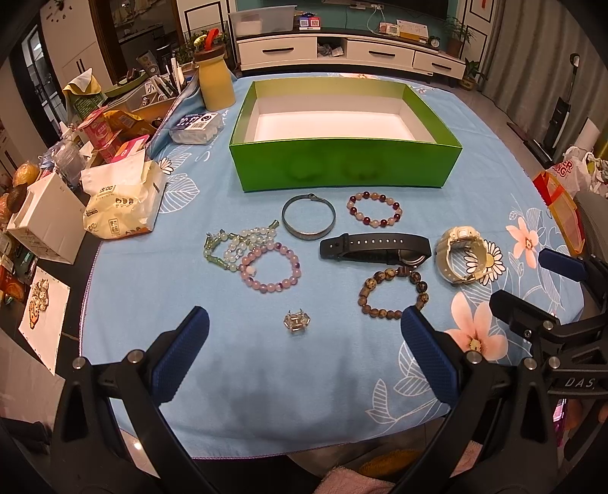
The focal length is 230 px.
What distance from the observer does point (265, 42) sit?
1259 mm

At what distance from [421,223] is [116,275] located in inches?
15.33

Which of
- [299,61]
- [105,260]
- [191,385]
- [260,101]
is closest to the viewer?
[191,385]

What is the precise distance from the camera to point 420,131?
1.036ft

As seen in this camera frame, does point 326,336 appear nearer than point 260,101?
Yes

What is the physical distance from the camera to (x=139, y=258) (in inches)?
9.38

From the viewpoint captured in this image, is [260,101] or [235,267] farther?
[260,101]

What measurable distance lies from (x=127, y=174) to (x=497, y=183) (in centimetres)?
58.1

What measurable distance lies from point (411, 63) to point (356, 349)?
7.320ft

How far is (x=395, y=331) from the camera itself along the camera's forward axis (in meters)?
0.19

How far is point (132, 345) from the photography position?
0.601 ft

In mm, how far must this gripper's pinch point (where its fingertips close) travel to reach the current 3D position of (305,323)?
76

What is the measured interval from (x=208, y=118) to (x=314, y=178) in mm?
236

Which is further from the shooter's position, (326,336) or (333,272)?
(333,272)

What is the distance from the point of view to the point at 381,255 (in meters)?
0.23

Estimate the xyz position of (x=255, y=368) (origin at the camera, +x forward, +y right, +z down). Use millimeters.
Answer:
(181, -43, 112)

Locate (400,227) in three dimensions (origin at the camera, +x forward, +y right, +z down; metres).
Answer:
(0.254, 0.112, -0.016)

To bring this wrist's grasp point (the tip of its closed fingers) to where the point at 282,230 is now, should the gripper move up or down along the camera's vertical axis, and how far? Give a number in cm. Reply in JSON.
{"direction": "up", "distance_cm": 4.6}

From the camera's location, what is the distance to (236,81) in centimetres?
49.2

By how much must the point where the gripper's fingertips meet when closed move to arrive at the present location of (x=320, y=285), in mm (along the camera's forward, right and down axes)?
(90, 16, 8)

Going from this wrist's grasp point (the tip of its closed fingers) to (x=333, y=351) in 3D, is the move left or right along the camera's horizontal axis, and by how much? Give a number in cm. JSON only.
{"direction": "right", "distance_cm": 2.6}

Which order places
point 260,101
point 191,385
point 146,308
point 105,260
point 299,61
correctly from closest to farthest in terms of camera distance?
point 191,385 → point 146,308 → point 105,260 → point 260,101 → point 299,61

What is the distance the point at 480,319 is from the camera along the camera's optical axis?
190 mm

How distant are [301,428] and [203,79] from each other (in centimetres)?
56.2

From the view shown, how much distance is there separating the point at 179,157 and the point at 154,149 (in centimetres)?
6.5

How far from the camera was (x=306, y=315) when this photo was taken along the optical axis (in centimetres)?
20.4

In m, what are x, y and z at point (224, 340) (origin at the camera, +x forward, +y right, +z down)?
(0.193, -0.074, 0.092)
